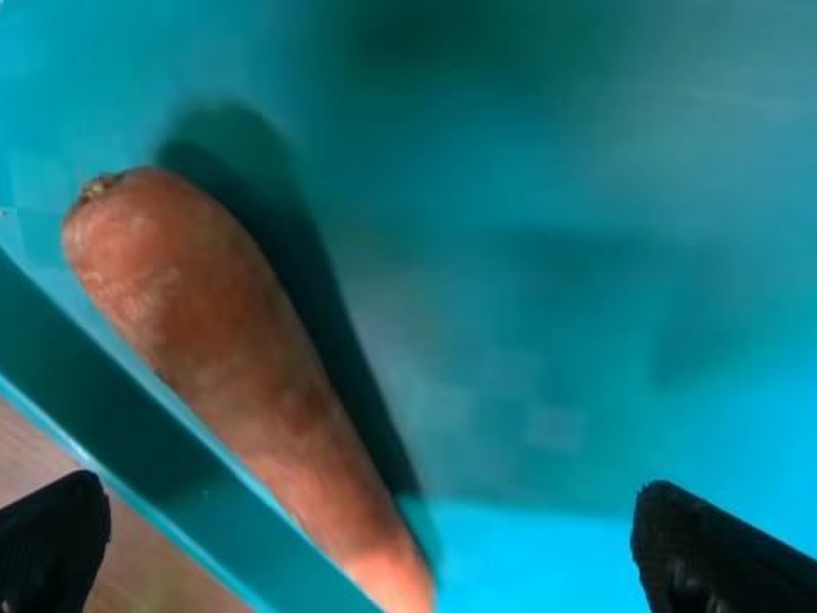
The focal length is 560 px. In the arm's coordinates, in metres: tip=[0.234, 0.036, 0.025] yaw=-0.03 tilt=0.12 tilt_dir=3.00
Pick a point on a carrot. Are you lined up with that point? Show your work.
Carrot: at (169, 263)
Going straight down, the gripper lands at: (385, 398)
Gap right in the image ≈ -0.031 m
Gap up in the image ≈ 0.040 m
Image right, in the arm's axes = (cos(yaw), sin(yaw)) = (cos(-0.03), sin(-0.03)) = (1.000, -0.030)
Image up, in the arm's axes = (-sin(yaw), cos(yaw)) = (0.030, 1.000)
Move = gap right · image right + gap up · image up = -0.031 · (1.000, -0.030) + 0.040 · (0.030, 1.000) = (-0.030, 0.041) m
Target = tip + move = (0.234, 0.036) + (-0.030, 0.041) = (0.204, 0.077) m
Length of the move = √((-0.030)² + 0.041²) = 0.051 m
Lined up (within 0.02 m)? 0.051 ≥ 0.02, so no
